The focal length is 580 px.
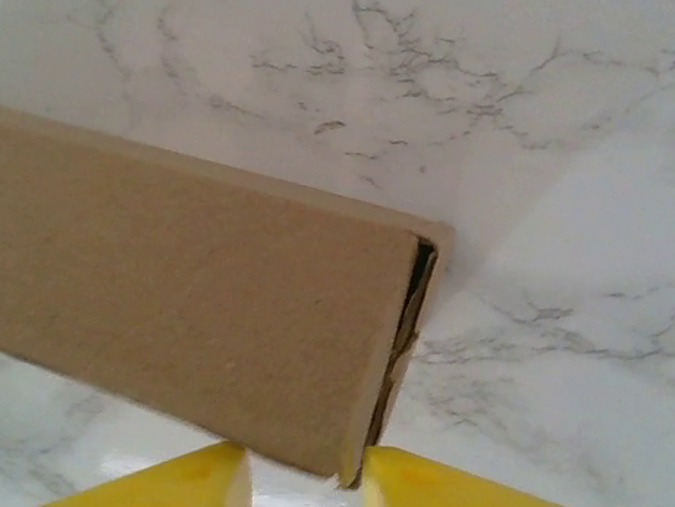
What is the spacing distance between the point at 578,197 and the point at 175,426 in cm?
22.1

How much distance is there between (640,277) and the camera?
0.249m

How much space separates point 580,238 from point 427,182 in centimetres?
6.9

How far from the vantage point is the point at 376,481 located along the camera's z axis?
0.081 metres

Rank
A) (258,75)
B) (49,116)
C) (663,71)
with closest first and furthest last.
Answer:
1. (663,71)
2. (258,75)
3. (49,116)

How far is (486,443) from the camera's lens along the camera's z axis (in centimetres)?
26.1

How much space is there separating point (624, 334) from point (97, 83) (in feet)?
0.926

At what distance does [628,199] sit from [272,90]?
0.167 meters

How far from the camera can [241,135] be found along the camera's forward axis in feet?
0.929

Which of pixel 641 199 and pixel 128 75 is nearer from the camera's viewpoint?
pixel 641 199

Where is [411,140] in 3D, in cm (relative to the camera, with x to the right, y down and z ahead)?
(3.4, -5.2, 26.7)

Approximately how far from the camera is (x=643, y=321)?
24.9 cm

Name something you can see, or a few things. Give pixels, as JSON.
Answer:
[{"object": "paper box", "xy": [129, 275]}]

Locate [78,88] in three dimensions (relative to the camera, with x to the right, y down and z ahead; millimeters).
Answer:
(-139, -88, 301)

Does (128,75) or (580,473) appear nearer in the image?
(580,473)

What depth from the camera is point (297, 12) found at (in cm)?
27.7

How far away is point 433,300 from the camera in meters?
0.265

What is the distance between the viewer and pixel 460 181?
0.263m
